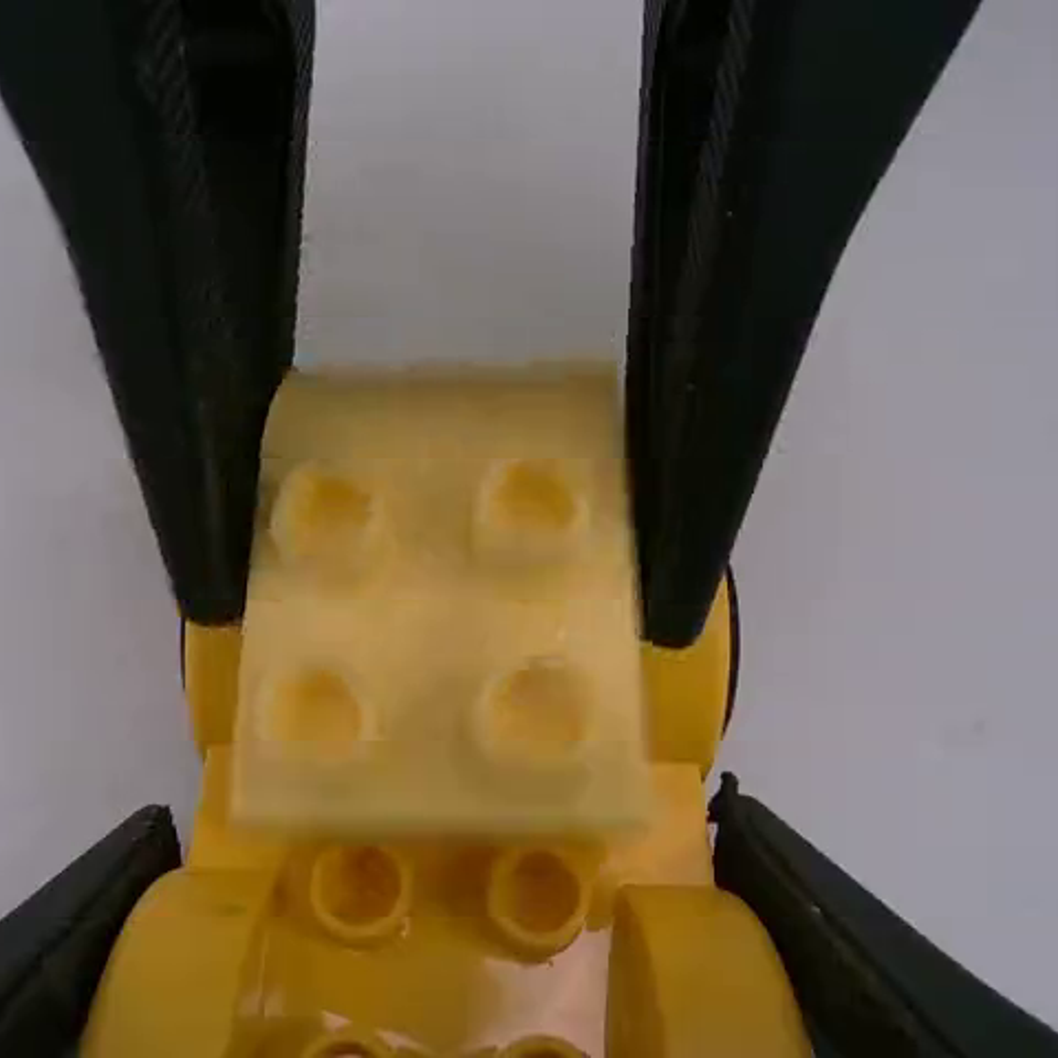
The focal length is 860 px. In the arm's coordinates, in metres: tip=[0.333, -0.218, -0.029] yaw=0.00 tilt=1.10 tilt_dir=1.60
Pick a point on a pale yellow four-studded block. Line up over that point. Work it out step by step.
Pale yellow four-studded block: at (444, 508)
Going straight down, the gripper lands at: (446, 849)
Gap right in the picture ≈ 0.001 m
Gap up in the picture ≈ 0.021 m
Picture right, in the arm's axes = (cos(yaw), sin(yaw)) = (cos(0.00), sin(0.00)) = (1.000, 0.000)
Picture up, in the arm's axes = (-sin(yaw), cos(yaw)) = (0.000, 1.000)
Move = gap right × picture right + gap up × picture up = 0.001 × (1.000, 0.000) + 0.021 × (0.000, 1.000) = (0.001, 0.021) m
New position = tip + move = (0.333, -0.218) + (0.001, 0.021) = (0.334, -0.197) m
Distance to move = √(0.001² + 0.021²) = 0.021 m
Lined up before moving (within 0.02 m)? 0.021 ≥ 0.02, so no
